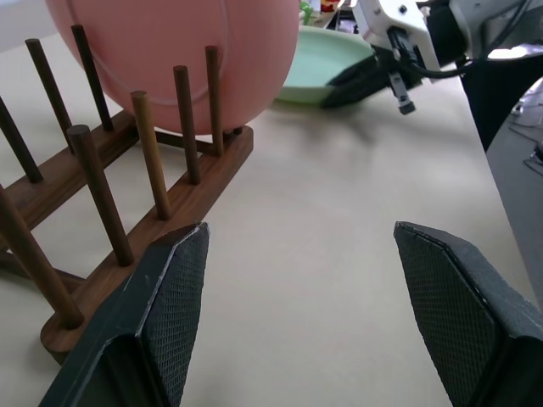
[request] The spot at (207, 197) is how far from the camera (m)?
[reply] ~0.231 metres.
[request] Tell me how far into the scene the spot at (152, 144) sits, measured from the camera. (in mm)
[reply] ~166 millimetres.
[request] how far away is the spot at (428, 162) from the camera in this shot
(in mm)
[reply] ~298 millimetres.
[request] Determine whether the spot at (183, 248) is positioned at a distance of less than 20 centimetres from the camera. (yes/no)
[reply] Yes.
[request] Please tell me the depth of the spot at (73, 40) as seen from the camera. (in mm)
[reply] ~235 millimetres.
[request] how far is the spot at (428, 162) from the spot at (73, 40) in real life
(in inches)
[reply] ~11.8 inches.
